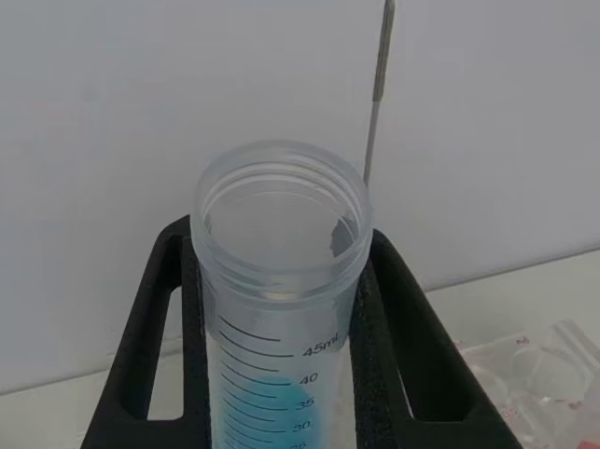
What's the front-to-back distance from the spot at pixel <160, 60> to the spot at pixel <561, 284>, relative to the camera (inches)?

7.8

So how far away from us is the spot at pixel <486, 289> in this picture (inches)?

17.1

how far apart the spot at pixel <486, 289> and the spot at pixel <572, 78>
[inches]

6.0

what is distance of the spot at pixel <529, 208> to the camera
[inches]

15.9

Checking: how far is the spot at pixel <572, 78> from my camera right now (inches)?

13.5

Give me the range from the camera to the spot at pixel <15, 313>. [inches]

11.8

